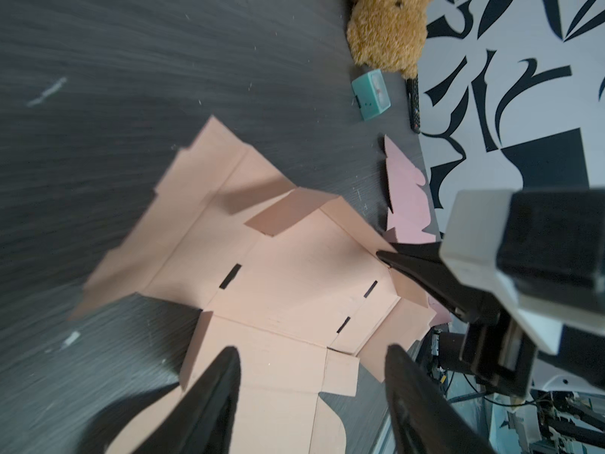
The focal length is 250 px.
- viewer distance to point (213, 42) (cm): 21
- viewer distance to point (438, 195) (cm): 70
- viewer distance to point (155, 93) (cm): 17
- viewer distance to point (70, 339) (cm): 13
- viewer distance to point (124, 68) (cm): 16
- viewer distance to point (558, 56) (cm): 49
